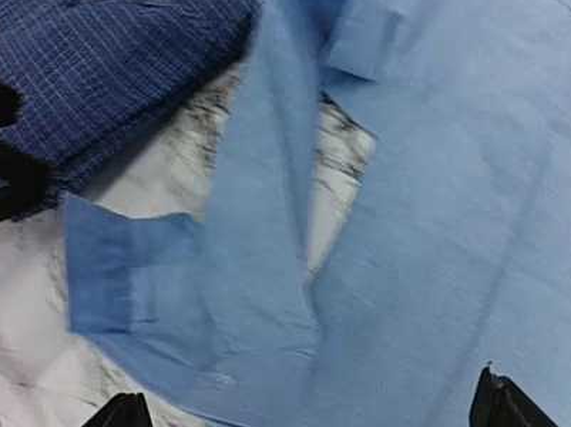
Which vertical edge of the picture, right or left, is nearest to the light blue cloth seen at <556, 222>? Right
If the light blue cloth seen at <556, 222> were pushed a little toward the right edge of the frame, would it get farther from the centre? Yes
Which way, left or right, should the dark blue checked shirt seen at <97, 2> be pushed, as seen from the camera, to bring it to the middle of the picture? Right
